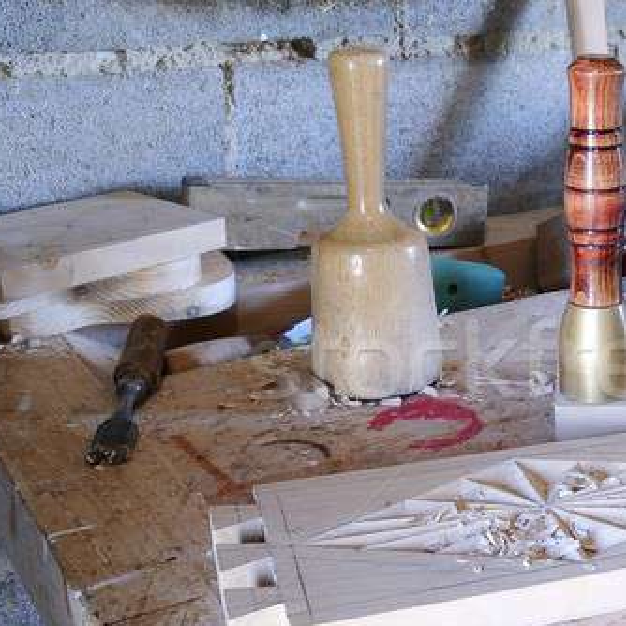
Q: Wider than 42 mm? I mean the hand tool on shelf at <132, 390>.
A: no
Q: Which has the lower depth value, the hand tool on shelf at <132, 390> or the wooden block at <480, 548>?
A: the wooden block
